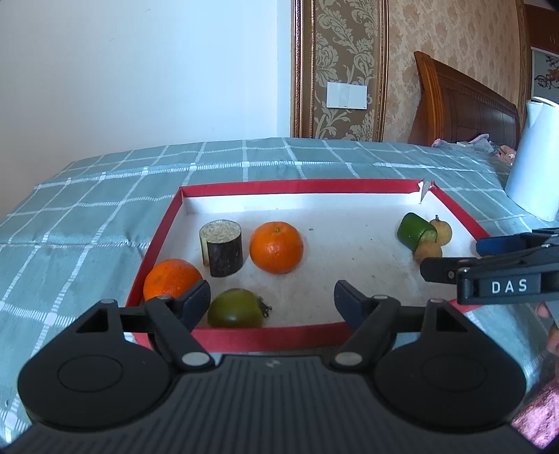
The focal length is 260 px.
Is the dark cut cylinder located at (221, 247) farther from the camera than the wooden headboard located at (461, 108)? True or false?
false

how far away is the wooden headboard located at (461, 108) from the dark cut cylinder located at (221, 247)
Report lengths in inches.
55.0 inches

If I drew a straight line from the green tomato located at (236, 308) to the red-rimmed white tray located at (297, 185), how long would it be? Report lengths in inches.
7.1 inches

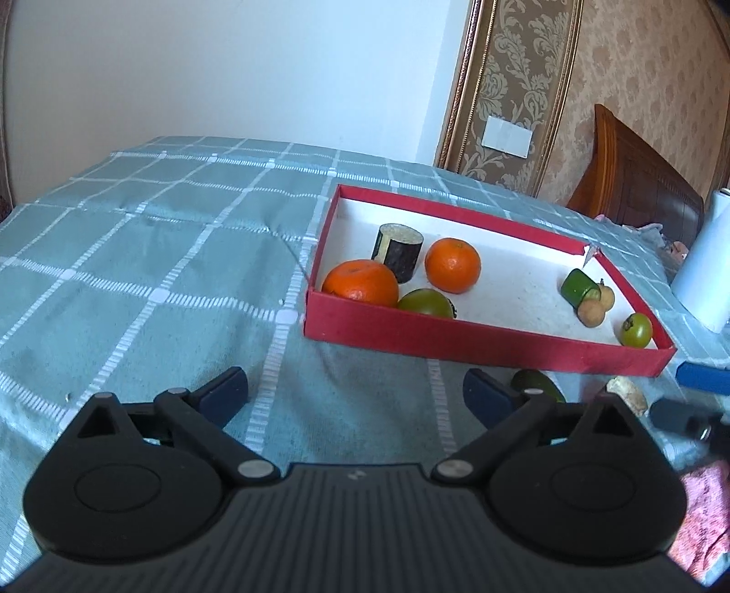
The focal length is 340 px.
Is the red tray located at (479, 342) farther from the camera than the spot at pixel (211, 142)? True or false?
false

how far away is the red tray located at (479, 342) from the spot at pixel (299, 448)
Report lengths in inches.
4.4 inches

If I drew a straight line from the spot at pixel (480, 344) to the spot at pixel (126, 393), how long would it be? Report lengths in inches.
7.5 inches

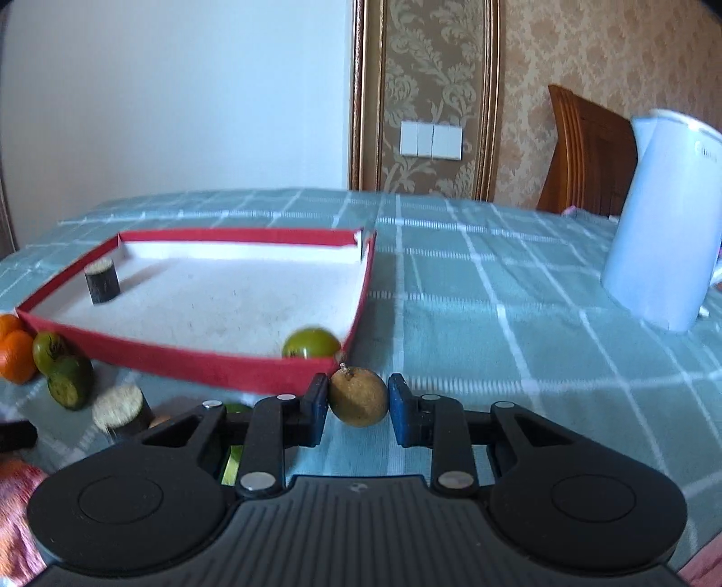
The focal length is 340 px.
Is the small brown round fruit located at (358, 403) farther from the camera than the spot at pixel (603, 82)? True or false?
false

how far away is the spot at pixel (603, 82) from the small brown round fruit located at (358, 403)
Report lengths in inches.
54.5 inches

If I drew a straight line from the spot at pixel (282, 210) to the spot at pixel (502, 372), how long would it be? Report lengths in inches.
16.2 inches

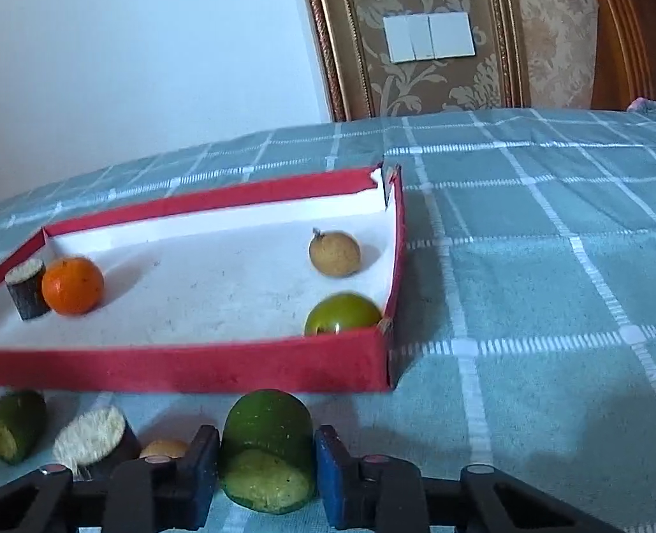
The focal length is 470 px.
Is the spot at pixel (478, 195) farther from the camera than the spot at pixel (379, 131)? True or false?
false

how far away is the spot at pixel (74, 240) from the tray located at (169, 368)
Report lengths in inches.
10.1 inches

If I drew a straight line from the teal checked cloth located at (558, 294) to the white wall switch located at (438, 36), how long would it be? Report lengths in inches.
28.8 inches

